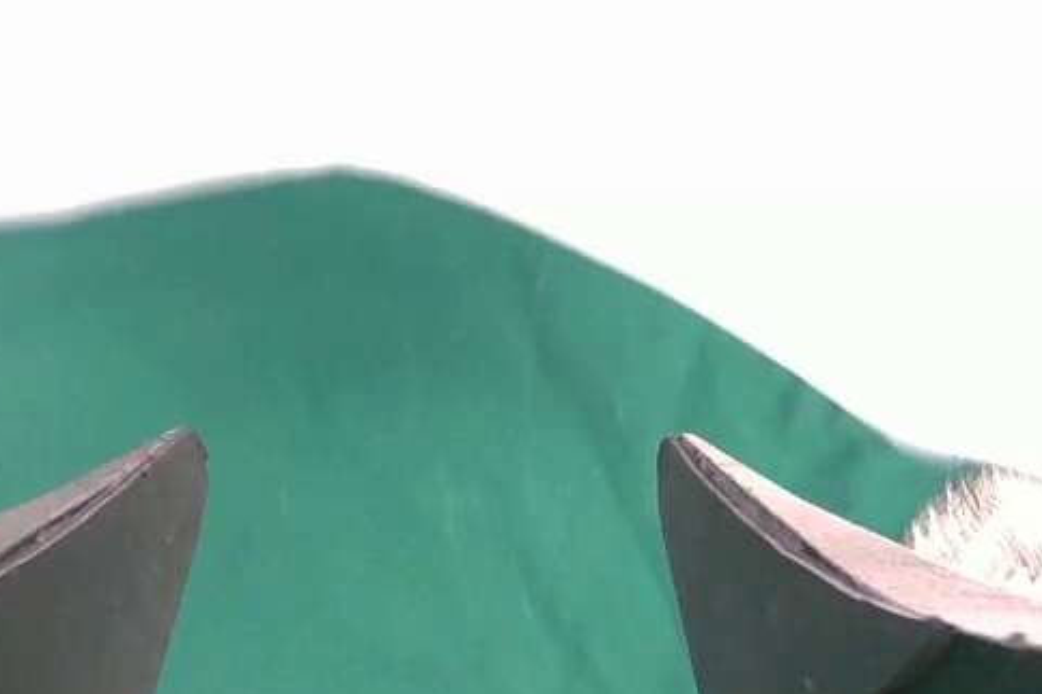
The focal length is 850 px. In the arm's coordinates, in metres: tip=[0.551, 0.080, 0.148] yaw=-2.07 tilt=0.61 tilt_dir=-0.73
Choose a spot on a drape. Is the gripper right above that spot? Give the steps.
Drape: at (425, 688)
Going straight down, the gripper lands at: (389, 287)
Offset right in the picture ≈ 0.011 m
Offset up in the picture ≈ -0.160 m
Picture right, in the arm's axes = (cos(yaw), sin(yaw)) = (cos(-2.07), sin(-2.07)) = (-0.479, -0.878)
Picture up, in the arm's axes = (-sin(yaw), cos(yaw)) = (0.878, -0.479)
Move = offset right · picture right + offset up · picture up = 0.011 · (-0.479, -0.878) + (-0.160) · (0.878, -0.479) = (-0.146, 0.067) m
Goal = tip + move = (0.551, 0.080) + (-0.146, 0.067) = (0.405, 0.147) m
Length of the move = √((-0.146)² + 0.067²) = 0.161 m
Lined up (within 0.02 m)? 0.161 ≥ 0.02, so no
